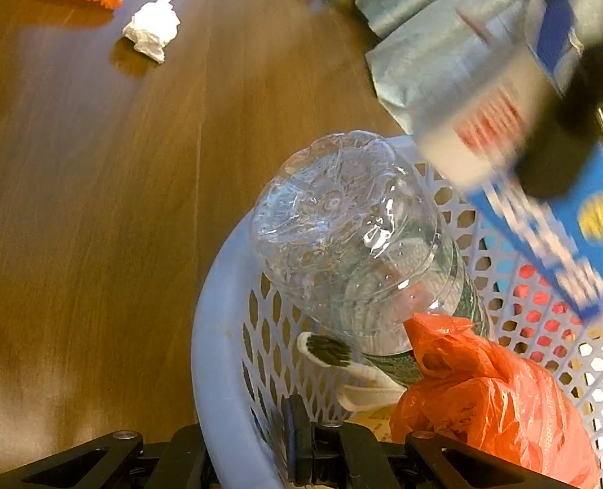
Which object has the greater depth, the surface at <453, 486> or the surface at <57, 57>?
surface at <57, 57>

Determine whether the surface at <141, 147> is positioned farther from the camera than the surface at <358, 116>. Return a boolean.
false

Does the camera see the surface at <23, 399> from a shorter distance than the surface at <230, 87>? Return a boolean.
true

